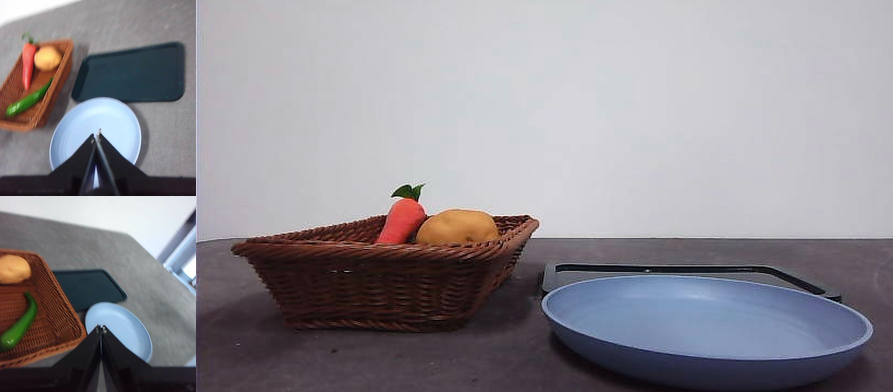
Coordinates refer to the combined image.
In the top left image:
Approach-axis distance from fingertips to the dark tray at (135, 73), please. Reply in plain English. Ignoring sideways offset, the dark tray at (135, 73) is ahead of the fingertips along the tool axis by 13.2 inches.
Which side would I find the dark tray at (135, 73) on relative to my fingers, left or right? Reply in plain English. To grasp the dark tray at (135, 73), the jaws have to slide right.
